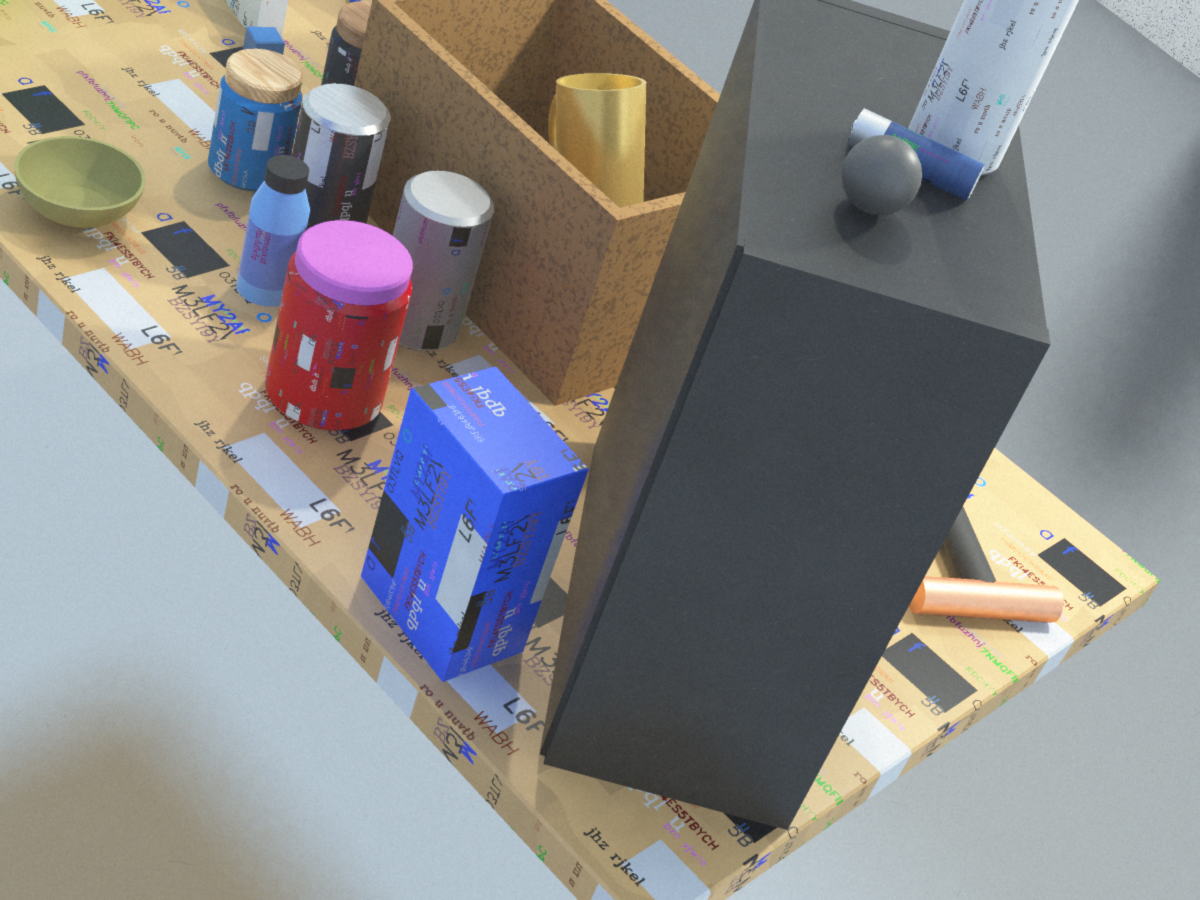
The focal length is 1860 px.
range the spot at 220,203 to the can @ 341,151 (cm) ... 14
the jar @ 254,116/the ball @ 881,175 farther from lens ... jar
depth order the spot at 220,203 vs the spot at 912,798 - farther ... spot at 912,798
